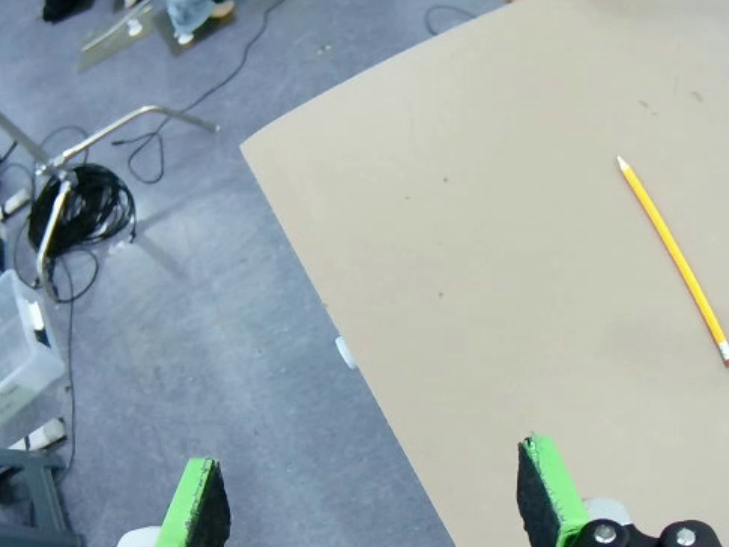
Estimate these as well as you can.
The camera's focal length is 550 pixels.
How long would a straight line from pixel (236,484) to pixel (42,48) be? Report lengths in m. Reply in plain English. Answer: Taking depth into account, pixel (236,484) and pixel (42,48) are 2.34 m apart.
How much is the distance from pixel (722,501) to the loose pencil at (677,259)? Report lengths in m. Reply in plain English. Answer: Going straight from pixel (722,501) to the loose pencil at (677,259) covers 0.17 m.
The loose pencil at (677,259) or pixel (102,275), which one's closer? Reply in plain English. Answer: Of pixel (102,275) and the loose pencil at (677,259), the lower depth value goes to the loose pencil at (677,259).
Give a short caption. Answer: Robot gripper near a table's edge
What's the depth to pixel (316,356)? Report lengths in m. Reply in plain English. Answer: The estimated depth of pixel (316,356) from the camera is 1.31 m.
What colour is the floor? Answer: The floor is a bluish grey.
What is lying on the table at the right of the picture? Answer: It is a pencil with an eraser on its end.
